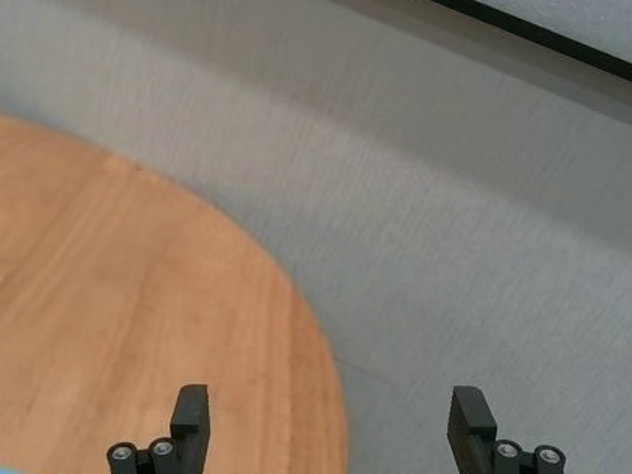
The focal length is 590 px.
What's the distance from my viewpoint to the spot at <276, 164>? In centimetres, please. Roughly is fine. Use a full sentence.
In this image, the depth of the spot at <276, 164> is roughly 56 cm.
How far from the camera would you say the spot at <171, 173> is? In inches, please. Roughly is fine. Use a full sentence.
In this image, the depth of the spot at <171, 173> is roughly 23 in.
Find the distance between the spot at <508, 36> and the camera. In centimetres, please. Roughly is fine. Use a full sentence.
The spot at <508, 36> is at a depth of 47 cm.
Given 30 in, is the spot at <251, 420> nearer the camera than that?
Yes.
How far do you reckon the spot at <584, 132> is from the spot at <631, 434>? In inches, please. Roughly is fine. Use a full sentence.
A string stretched from the spot at <584, 132> to the spot at <631, 434> would measure 12 in.
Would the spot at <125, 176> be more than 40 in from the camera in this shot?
No.
